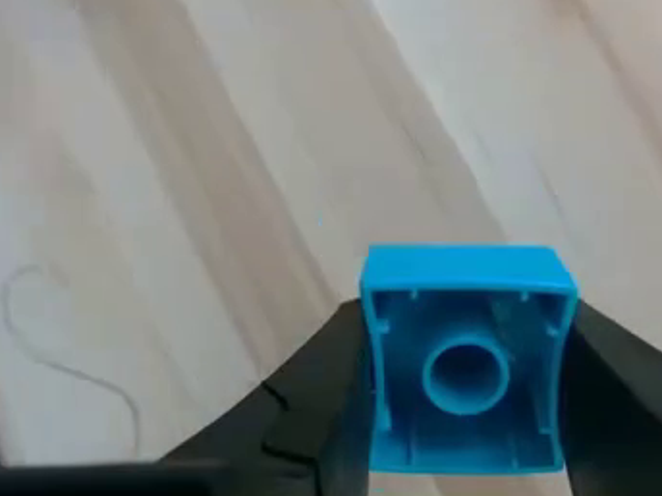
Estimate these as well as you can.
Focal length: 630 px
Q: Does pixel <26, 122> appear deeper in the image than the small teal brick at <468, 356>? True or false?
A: true
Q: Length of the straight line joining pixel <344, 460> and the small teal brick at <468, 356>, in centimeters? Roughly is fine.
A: Just about 4 centimeters.
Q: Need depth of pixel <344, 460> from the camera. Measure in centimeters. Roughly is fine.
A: I'd estimate 8 centimeters.
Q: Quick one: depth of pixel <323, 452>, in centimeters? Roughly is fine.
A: Looks like 7 centimeters.
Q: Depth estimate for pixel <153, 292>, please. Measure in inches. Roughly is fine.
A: 7 inches.
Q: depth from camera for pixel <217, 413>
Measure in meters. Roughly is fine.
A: Pixel <217, 413> sits about 0.18 meters away.
